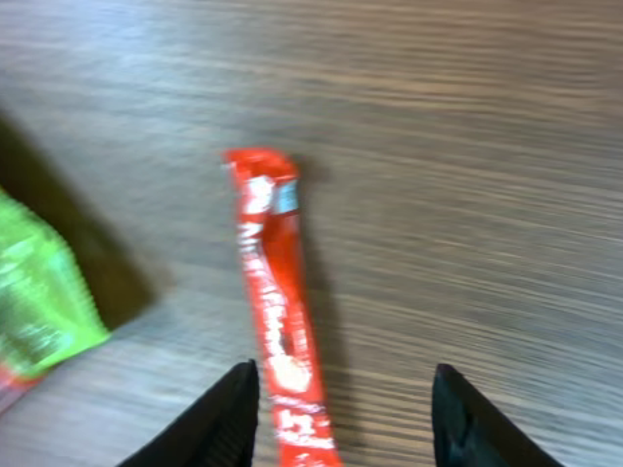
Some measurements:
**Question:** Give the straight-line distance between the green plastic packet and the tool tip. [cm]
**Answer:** 18.2

